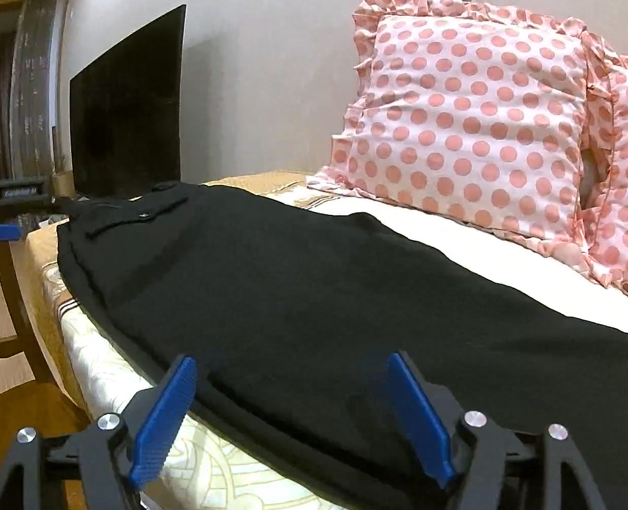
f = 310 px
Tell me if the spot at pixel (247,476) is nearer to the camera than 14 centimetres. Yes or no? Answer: Yes.
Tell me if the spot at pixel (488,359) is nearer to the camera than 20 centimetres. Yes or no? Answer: Yes.
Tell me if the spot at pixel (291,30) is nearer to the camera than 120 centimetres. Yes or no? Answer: Yes.
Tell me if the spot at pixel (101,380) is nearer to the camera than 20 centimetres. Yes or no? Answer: Yes.
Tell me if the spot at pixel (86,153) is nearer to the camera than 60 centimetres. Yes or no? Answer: No.
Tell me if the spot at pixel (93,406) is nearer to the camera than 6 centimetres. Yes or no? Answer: No.
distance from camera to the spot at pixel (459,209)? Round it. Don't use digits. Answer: Forty-four centimetres.
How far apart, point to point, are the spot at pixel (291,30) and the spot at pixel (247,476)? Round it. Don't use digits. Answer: Eighty-seven centimetres.
